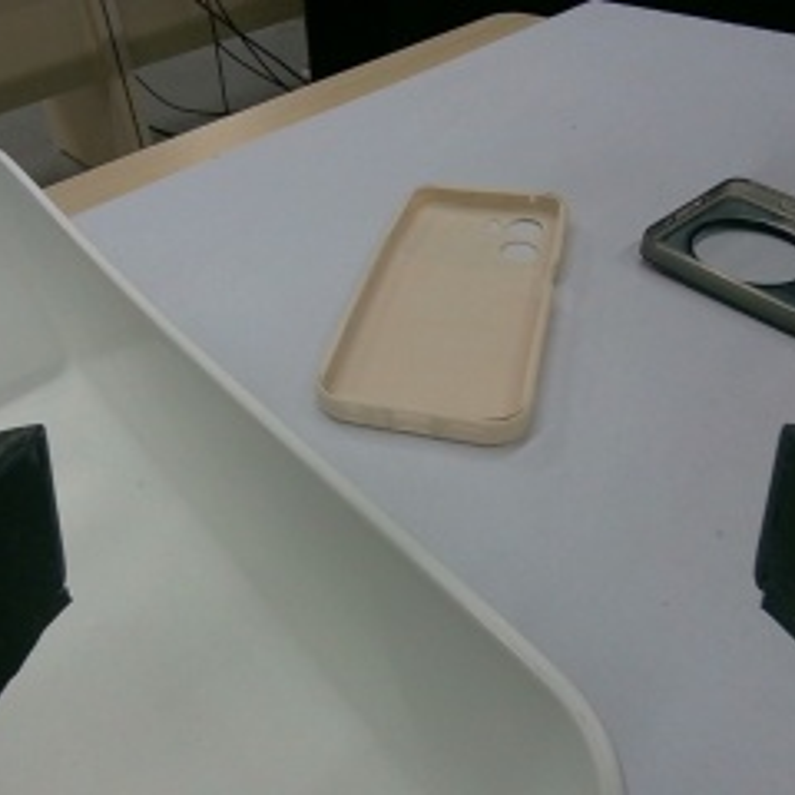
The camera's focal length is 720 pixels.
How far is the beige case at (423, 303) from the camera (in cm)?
31.2
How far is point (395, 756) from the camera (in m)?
0.18
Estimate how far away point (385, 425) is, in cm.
26.6
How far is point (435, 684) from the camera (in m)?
0.14
